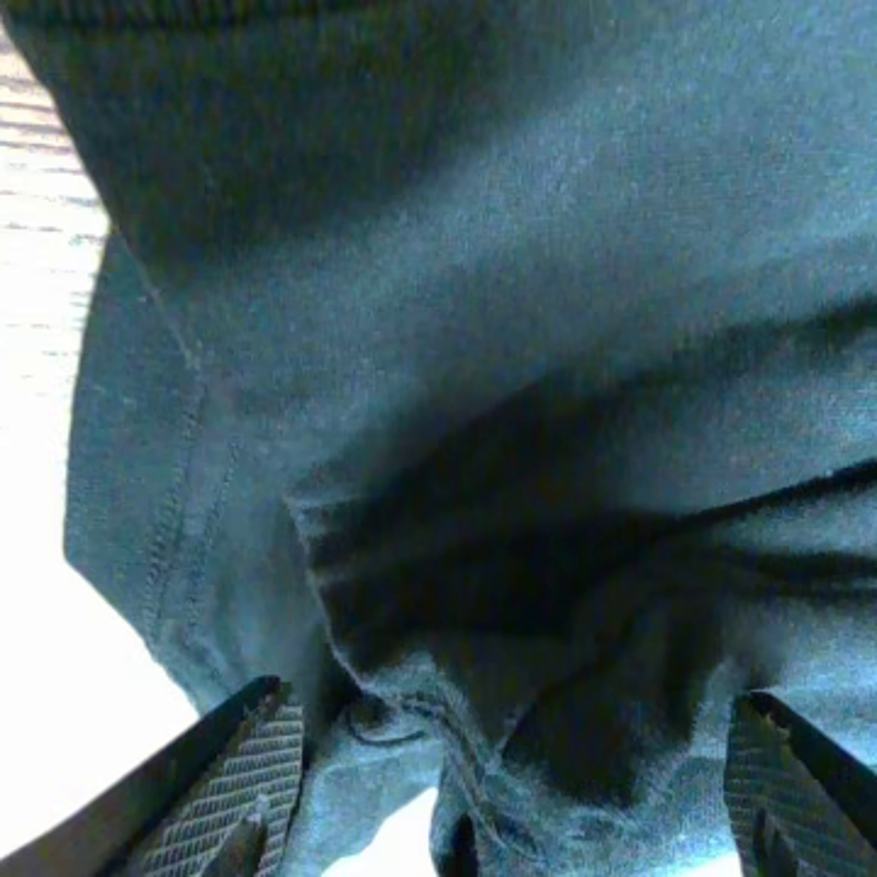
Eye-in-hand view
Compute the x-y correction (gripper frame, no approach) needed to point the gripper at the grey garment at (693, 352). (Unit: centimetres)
Go 3 centimetres right and 3 centimetres up.
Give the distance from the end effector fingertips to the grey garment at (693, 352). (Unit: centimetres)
My estimate: 6 centimetres.
